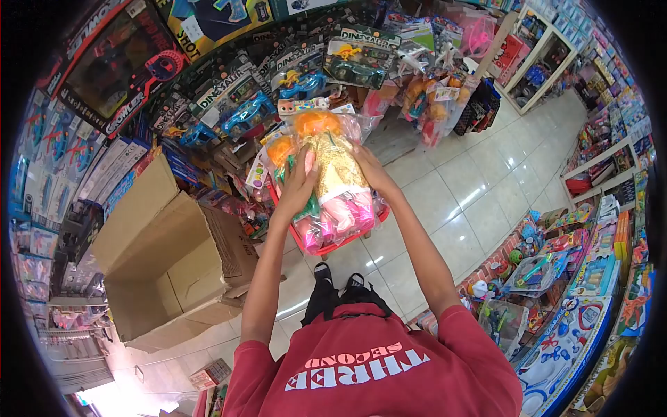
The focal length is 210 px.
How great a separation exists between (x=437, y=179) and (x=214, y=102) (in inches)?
59.91

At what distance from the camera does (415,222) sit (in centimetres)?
39.5

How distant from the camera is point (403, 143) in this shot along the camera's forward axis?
1498mm

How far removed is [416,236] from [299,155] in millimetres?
288

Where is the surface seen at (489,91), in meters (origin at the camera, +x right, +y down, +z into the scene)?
(1.066, -0.860, 1.014)

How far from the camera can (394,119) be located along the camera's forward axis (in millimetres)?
1538

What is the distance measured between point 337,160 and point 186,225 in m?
0.58

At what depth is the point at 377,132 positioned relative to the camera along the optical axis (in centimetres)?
155.3

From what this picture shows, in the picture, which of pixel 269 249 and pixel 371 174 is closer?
pixel 269 249

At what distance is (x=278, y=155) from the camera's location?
0.51m

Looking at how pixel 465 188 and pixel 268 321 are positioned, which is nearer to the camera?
pixel 268 321

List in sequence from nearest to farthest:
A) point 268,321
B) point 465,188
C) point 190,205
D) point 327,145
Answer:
point 268,321 → point 327,145 → point 190,205 → point 465,188

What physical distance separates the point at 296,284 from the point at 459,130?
1.66 meters

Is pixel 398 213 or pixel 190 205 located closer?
pixel 398 213

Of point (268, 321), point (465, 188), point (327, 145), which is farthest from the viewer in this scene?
point (465, 188)

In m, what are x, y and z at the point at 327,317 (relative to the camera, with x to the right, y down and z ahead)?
(-0.020, 0.242, 0.465)

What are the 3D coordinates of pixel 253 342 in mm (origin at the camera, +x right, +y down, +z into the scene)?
(-137, 212, 289)

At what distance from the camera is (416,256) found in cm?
40.1

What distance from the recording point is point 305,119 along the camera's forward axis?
1.526 ft

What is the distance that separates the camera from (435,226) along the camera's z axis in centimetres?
140.9

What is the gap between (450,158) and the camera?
1471 millimetres

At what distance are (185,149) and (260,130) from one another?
544 millimetres

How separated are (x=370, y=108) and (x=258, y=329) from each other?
43.10 inches
